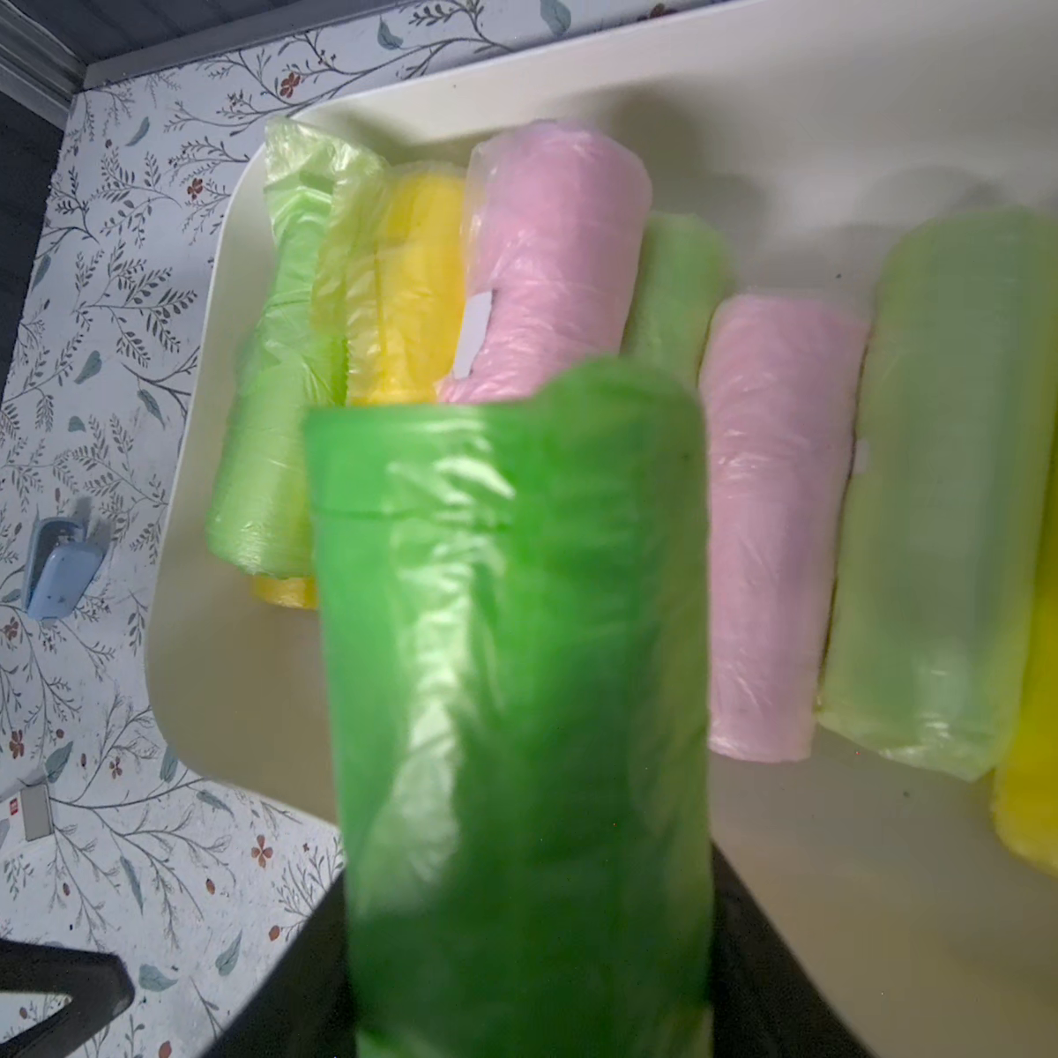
The green roll seen at (927, 651) is how far from the camera?
Answer:
Approximately 6.2 in.
Can u tell how long the green roll seen at (927, 651) is
Answer:
Approximately 5.6 in.
